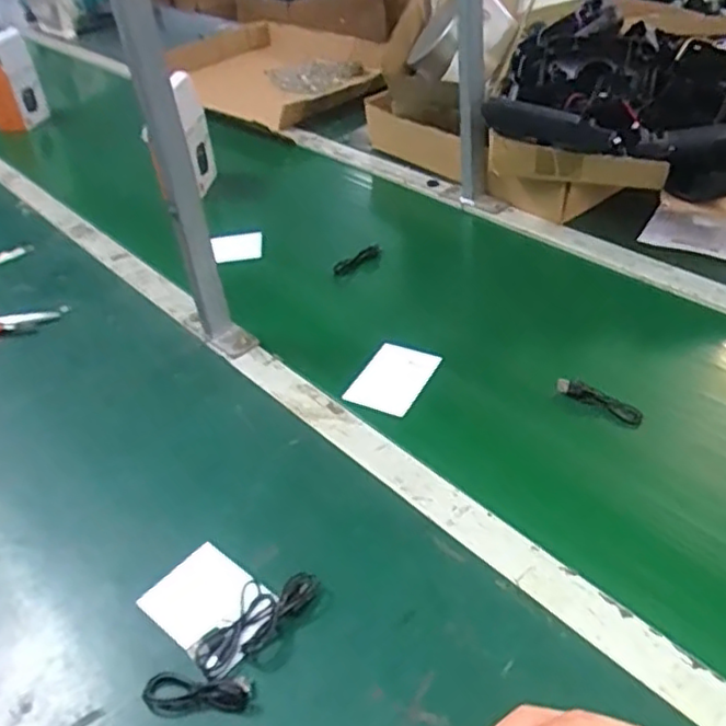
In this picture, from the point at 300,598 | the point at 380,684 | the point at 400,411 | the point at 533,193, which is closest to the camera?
the point at 380,684

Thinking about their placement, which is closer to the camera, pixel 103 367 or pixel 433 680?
pixel 433 680

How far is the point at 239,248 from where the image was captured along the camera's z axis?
3.337 ft

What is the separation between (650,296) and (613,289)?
46 millimetres

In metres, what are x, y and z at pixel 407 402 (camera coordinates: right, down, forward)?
(0.045, 0.039, 0.722)

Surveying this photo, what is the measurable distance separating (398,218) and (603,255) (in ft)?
1.03

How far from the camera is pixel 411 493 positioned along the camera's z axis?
2.024 feet

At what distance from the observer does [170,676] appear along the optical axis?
1.673 feet

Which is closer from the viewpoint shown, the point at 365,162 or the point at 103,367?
the point at 103,367

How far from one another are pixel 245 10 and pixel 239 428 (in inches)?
91.09

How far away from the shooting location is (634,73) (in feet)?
2.97

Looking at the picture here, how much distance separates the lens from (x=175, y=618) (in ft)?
1.76

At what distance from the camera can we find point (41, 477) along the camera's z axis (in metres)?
0.68

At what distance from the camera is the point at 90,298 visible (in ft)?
2.98

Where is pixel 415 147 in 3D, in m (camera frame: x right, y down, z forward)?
(0.089, -0.367, 1.199)

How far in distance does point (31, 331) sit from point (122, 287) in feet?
0.40

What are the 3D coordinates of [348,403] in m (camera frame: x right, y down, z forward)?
(-0.014, 0.041, 0.730)

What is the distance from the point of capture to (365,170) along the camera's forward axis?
47.00 inches

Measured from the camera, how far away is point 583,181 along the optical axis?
2.939ft

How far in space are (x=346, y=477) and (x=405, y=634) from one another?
154mm

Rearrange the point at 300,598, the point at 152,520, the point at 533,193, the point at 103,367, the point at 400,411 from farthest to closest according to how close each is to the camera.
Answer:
1. the point at 533,193
2. the point at 103,367
3. the point at 400,411
4. the point at 152,520
5. the point at 300,598

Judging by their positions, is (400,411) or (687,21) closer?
(400,411)

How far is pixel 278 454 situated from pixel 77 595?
7.78 inches
